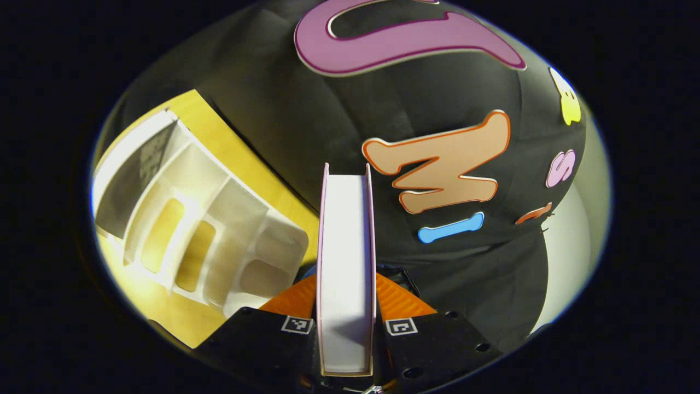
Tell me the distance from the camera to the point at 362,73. Roughly 20.5 cm.
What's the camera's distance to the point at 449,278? Roughly 79.4 cm.
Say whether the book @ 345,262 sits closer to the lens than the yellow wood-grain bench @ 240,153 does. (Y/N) Y.
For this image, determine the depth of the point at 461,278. Roughly 77.8 cm.
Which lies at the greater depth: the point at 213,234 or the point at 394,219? The point at 394,219.
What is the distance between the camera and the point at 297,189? Roughly 52.1 cm.
